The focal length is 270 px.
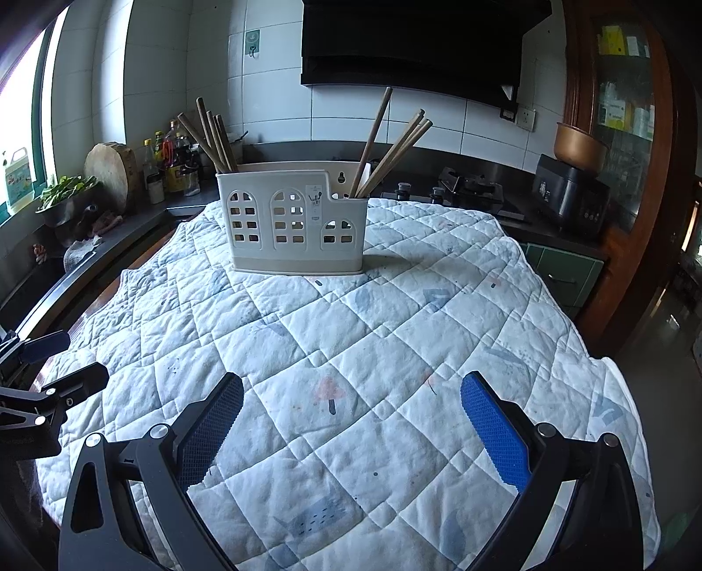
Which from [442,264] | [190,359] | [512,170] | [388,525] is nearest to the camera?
[388,525]

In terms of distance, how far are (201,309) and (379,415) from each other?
241 millimetres

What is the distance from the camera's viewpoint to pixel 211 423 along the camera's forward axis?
0.076m

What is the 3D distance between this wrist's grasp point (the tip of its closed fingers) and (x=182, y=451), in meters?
0.088

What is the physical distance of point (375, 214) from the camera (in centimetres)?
55.0

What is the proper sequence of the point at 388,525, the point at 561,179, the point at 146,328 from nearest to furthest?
the point at 388,525, the point at 146,328, the point at 561,179

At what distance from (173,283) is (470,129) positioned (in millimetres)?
1195

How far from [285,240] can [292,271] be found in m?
0.046

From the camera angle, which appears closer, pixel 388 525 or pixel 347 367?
pixel 388 525

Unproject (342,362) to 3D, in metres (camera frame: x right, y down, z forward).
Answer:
(-0.007, 0.059, 0.251)

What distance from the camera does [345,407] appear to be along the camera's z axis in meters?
0.212

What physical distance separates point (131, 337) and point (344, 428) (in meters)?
0.279

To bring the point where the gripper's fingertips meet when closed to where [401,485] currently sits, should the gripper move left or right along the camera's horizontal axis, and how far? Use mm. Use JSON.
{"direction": "right", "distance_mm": 36}

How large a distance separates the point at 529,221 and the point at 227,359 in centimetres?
89.8

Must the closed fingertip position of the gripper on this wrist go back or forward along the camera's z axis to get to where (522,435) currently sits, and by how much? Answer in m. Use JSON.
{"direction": "back", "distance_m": 0.069}

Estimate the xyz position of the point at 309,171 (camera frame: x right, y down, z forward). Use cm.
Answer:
(-4.6, -14.3, 27.8)

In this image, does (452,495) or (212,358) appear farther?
(212,358)

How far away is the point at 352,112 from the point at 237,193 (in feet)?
3.028

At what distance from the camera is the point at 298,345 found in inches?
10.42

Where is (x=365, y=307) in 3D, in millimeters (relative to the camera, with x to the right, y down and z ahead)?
(18, 10, 315)

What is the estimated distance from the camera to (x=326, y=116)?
0.953 metres

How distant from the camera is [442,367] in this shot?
0.812ft

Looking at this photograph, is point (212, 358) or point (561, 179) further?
point (561, 179)

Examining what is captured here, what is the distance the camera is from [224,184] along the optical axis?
28.8cm

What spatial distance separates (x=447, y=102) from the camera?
85.4 centimetres

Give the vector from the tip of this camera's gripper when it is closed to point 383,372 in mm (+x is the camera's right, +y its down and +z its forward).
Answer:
(30, 31, 113)

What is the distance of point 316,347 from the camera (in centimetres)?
26.5
